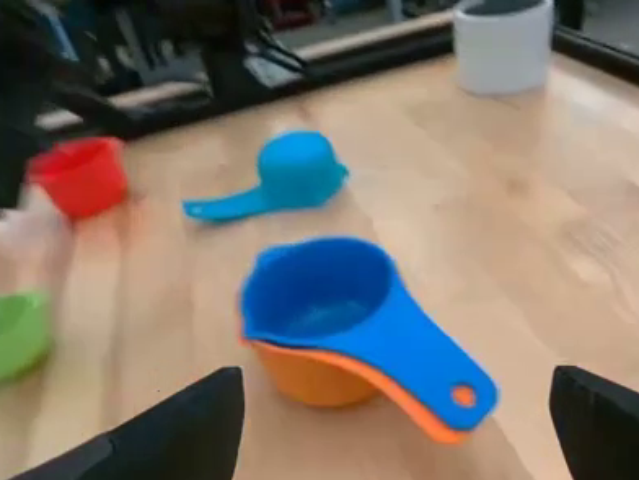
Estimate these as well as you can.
Listing the red cup located at column 79, row 172 and the light blue cup located at column 304, row 173 by position from left to right, someone accidentally reversed the order. Which ended up last, the red cup located at column 79, row 172 or the light blue cup located at column 304, row 173?
A) the light blue cup
B) the red cup
B
What sign is the red cup located at column 79, row 172's horizontal offset from centre if rightward counts as positive, negative or positive?
A) positive
B) negative
B
